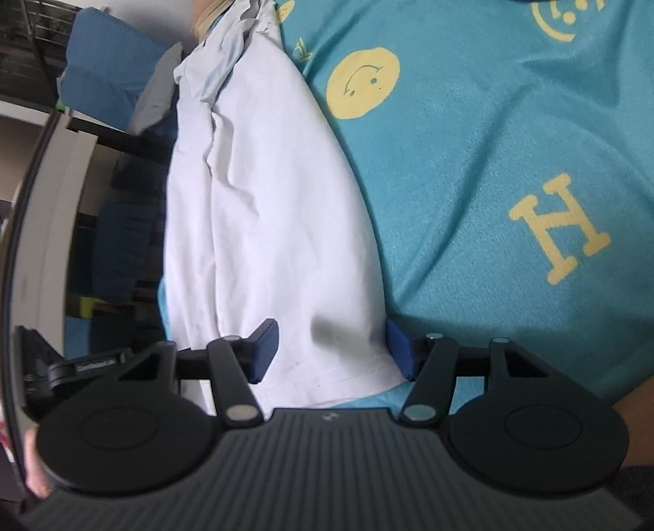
Query: Tell me the distance from the camera to the spot at pixel (445, 397). Answer in a sentence.
Result: From the lens, the spot at pixel (445, 397) is about 2.4 in away.
Query: How much more depth does the spot at pixel (301, 325) have than the spot at pixel (420, 292)? Answer in a sentence.
Result: The spot at pixel (301, 325) is more remote from the camera than the spot at pixel (420, 292) by 1.2 in.
Query: distance camera the spot at pixel (484, 319)
Answer in a sentence.
Result: From the viewpoint of this photo, the spot at pixel (484, 319) is 5.2 in away.
Query: Verify: the spot at pixel (520, 228) has smaller depth from the camera than the spot at pixel (259, 249). (yes/no)
Result: Yes.
Query: Distance of the spot at pixel (346, 440) from the lens? Answer in a sentence.
Result: The spot at pixel (346, 440) lies at roughly 2.0 in from the camera.
Query: How far do you reckon the spot at pixel (445, 397) is from the spot at pixel (484, 319)? Answer in a sentence.
Result: Going straight from the spot at pixel (445, 397) to the spot at pixel (484, 319) covers 3.4 in.
